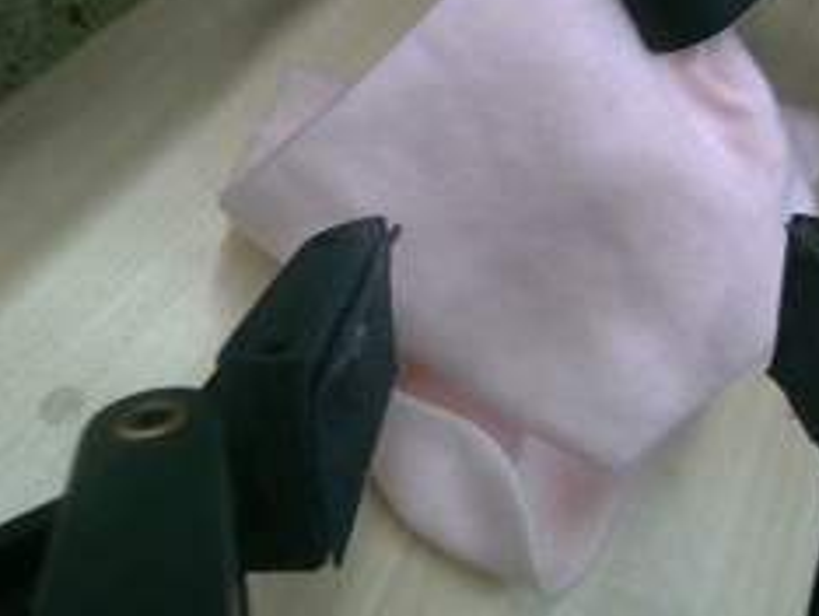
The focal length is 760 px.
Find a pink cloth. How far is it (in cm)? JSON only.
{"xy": [572, 162], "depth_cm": 12.1}
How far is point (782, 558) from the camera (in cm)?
17.2
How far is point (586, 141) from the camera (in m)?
0.12
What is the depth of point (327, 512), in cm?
6.7
